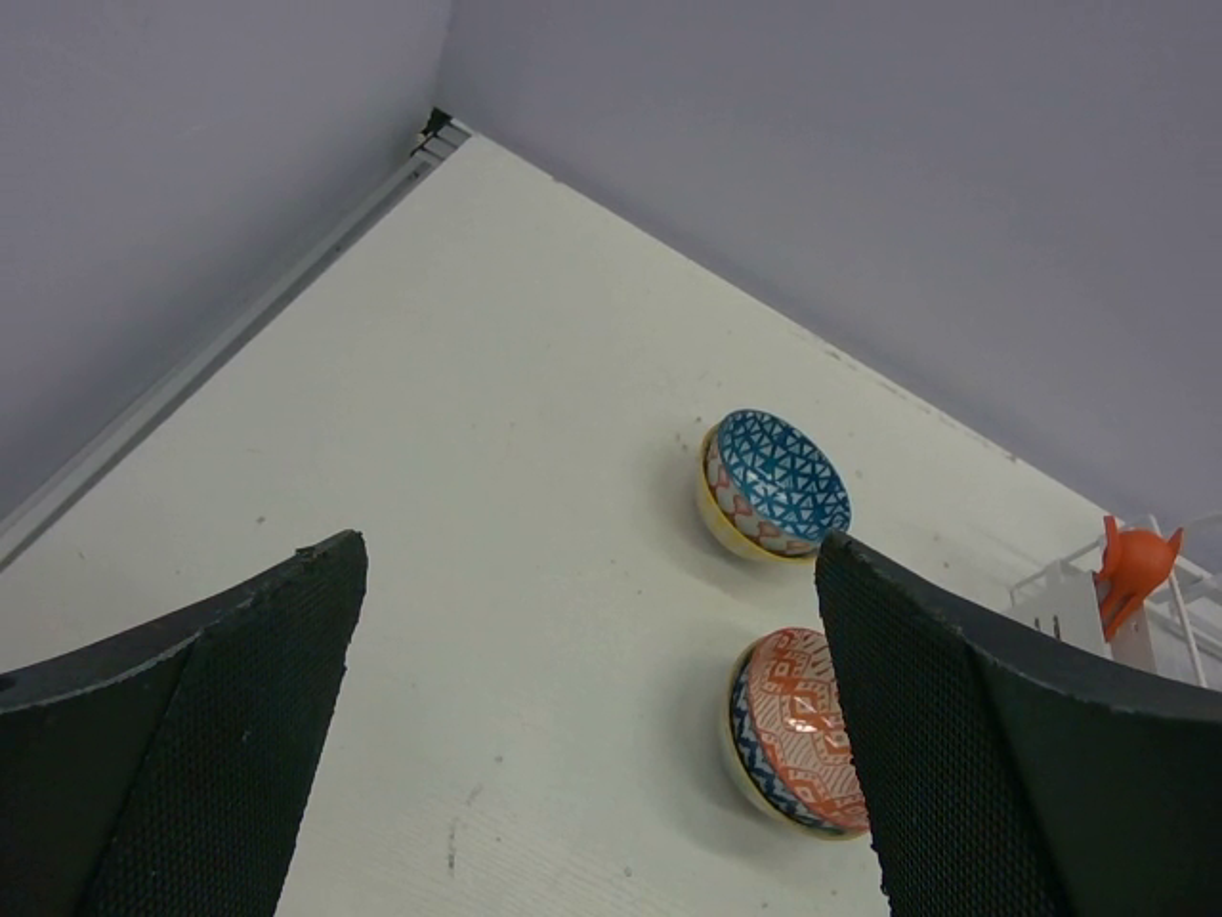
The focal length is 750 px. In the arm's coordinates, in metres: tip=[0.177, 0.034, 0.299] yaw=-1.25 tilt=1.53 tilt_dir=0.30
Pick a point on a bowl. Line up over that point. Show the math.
Bowl: pixel (778, 686)
Going straight down, the gripper lands at: (365, 869)
Error right in the picture ≈ 0.229 m
Error up in the picture ≈ 0.115 m
Picture right, in the arm's axes = (cos(yaw), sin(yaw)) = (cos(-1.25), sin(-1.25)) = (0.315, -0.949)
Picture up, in the arm's axes = (-sin(yaw), cos(yaw)) = (0.949, 0.315)
Move = error right × picture right + error up × picture up = 0.229 × (0.315, -0.949) + 0.115 × (0.949, 0.315) = (0.181, -0.181) m
Target = tip + move = (0.177, 0.034) + (0.181, -0.181) = (0.358, -0.147) m
Distance to move = √(0.181² + (-0.181)²) = 0.256 m
Lined up to begin with (within 0.02 m)? 0.256 ≥ 0.02, so no
